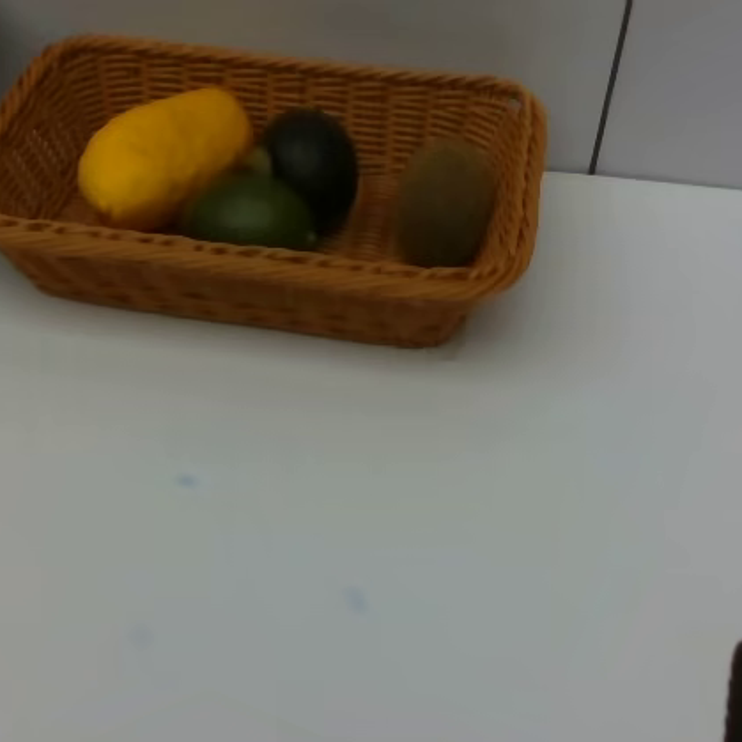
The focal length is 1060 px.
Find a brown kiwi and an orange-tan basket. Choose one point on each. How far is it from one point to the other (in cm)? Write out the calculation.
Brown kiwi: pixel (448, 186), depth ~ 56.0 cm
Orange-tan basket: pixel (11, 195), depth ~ 58.1 cm
Gap in the image plane ~ 23.4 cm
Depth gap = 58.1 - 56.0 = 2.1 cm
Straight-line distance = sqrt(gap in the image plane**2 + depth gap**2) = sqrt(23.4**2 + 2.1**2) = 23.5 cm
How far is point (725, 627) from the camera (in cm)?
43.8
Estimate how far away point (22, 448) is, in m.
0.504
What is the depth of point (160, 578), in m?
0.453
